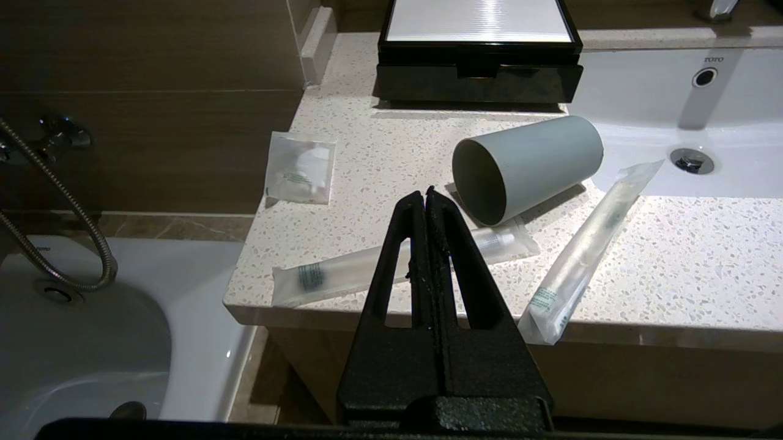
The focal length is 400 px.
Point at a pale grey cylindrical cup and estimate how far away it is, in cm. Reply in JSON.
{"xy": [517, 164], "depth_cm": 30.2}
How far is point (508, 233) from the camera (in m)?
0.330
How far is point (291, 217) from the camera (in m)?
0.368
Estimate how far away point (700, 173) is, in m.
0.565
